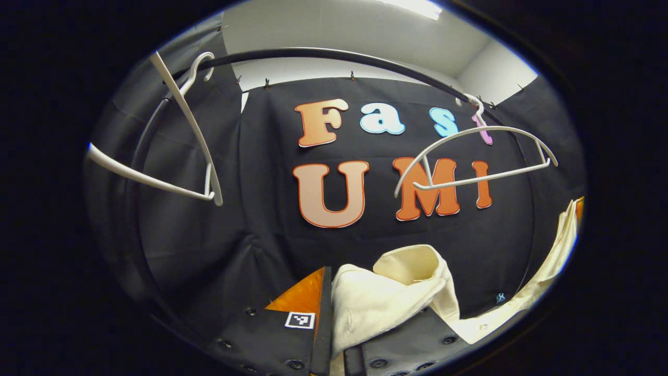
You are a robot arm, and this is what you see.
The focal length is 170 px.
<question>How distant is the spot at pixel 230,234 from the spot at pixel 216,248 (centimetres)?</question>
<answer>I get 10.4cm.</answer>
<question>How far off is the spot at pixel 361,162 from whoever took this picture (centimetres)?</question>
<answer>69.8cm or so.</answer>
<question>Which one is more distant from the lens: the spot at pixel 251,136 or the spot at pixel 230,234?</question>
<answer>It's the spot at pixel 251,136.</answer>
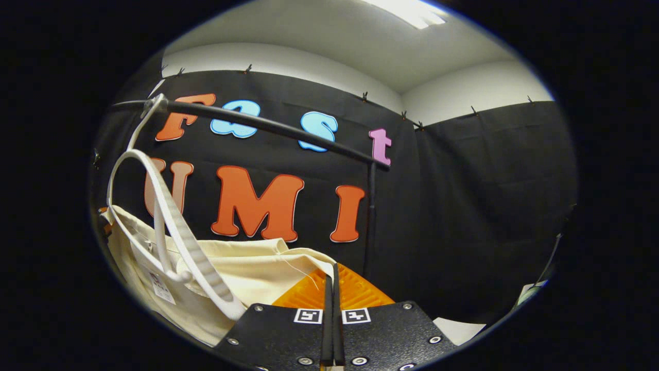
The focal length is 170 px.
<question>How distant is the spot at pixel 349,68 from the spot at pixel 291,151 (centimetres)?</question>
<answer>I get 216.6cm.</answer>
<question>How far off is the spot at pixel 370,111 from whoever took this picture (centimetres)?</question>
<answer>102.9cm or so.</answer>
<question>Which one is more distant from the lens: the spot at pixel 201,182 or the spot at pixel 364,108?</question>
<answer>It's the spot at pixel 364,108.</answer>
